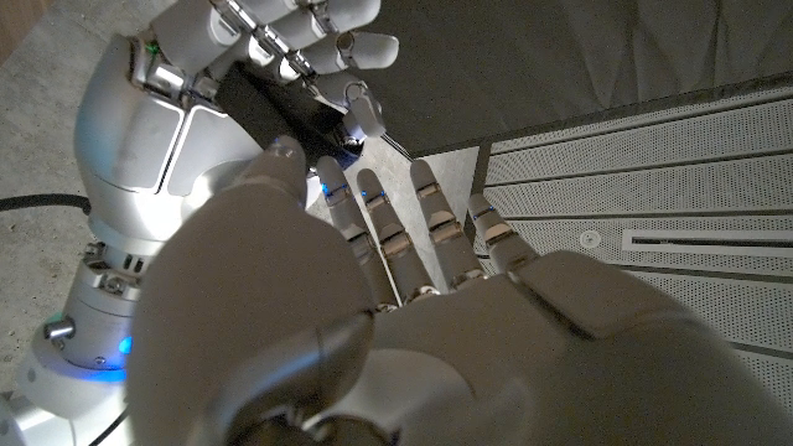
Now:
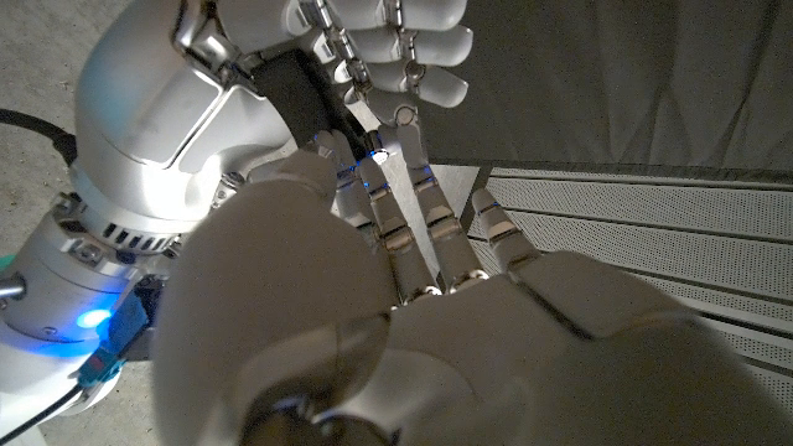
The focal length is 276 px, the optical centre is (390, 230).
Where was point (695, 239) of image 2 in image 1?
[706, 169]
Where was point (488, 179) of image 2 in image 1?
[489, 159]
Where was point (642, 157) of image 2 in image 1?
[631, 97]
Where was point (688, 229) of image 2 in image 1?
[698, 161]
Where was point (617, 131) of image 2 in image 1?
[598, 77]
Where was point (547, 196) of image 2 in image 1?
[547, 161]
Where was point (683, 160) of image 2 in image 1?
[671, 89]
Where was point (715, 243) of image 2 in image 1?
[726, 168]
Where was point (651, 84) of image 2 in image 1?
[620, 21]
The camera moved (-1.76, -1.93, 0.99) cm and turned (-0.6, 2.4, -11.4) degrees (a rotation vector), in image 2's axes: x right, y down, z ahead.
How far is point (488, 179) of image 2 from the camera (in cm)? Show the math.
Match in image 1: (489, 159)
Lens distortion: small
With the camera's turn undone = (489, 159) rotated by (0.6, -2.4, 11.4) degrees = (489, 177)
Parallax in y = 177 − 179 = -2 px, too small to triangulate
Depth by eye ≈ 163.5 cm
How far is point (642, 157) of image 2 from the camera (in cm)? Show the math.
Match in image 1: (631, 97)
Lens distortion: small, but non-square pixels can throw off triangulation
Depth by eye ≈ 56.2 cm
